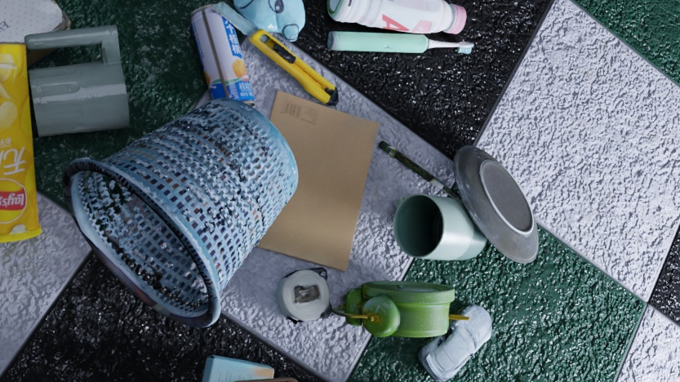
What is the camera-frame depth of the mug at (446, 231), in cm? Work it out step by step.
Opposite edges: (394, 237), (485, 237)
True span parallel to the image plane ~ 11.9 cm
Span in the image = 485 - 394 = 91 px
Focal length ~ 750 px
Depth = focal length * true span / span in the image = 750 * 11.9 / 91 = 98.1 cm
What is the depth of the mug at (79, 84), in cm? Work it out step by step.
Opposite edges: (73, 29), (84, 132)
True span parallel to the image plane ~ 12.0 cm
Span in the image = sqrt((84 - 73)**2 + (132 - 29)**2) = 104 px
Depth = focal length * true span / span in the image = 750 * 12.0 / 104 = 86.5 cm
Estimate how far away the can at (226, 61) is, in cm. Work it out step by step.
Opposite edges: (207, 5), (233, 99)
True span parallel to the image plane ~ 12.4 cm
Span in the image = sqrt((233 - 207)**2 + (99 - 5)**2) = 98 px
Depth = focal length * true span / span in the image = 750 * 12.4 / 98 = 94.9 cm
